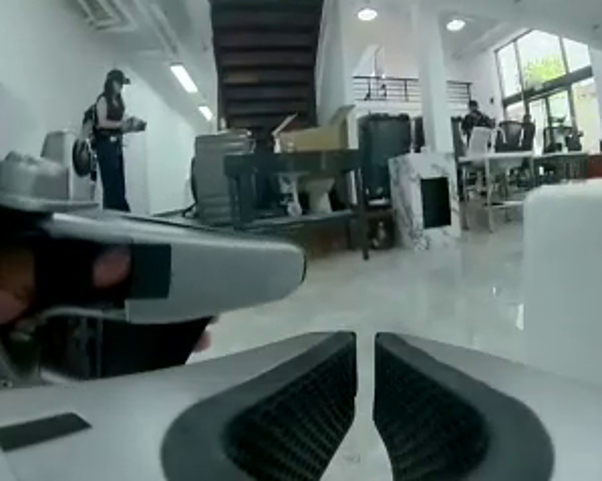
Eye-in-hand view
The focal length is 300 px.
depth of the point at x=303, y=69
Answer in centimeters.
That's 378 centimeters.
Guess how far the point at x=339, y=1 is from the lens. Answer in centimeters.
I'd estimate 264 centimeters.
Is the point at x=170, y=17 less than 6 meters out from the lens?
yes
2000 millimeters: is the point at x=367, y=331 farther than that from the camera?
no
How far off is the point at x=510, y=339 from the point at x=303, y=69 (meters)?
I'd say 4.01 meters.
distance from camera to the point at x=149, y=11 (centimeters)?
Depth: 267 centimeters.
